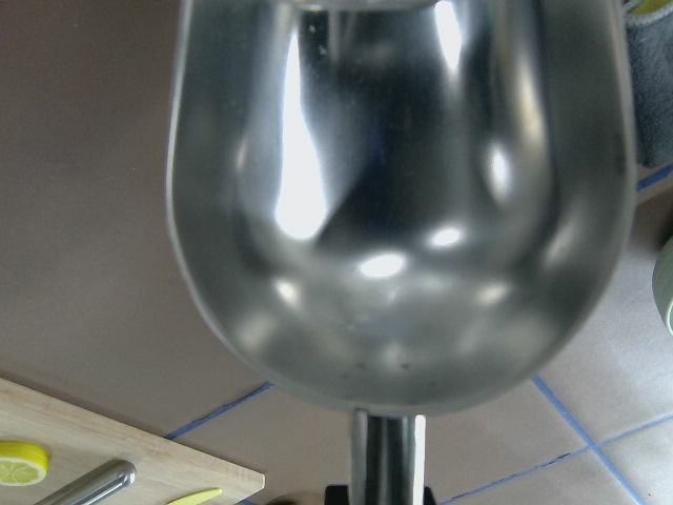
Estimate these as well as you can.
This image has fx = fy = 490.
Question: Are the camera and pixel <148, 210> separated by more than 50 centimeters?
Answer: No

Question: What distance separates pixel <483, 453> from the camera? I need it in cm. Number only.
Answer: 61.2

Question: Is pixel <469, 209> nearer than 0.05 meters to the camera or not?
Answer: No

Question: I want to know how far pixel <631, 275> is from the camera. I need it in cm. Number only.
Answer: 41.3

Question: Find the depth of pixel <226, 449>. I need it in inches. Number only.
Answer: 21.0

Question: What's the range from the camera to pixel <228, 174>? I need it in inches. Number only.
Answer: 4.5

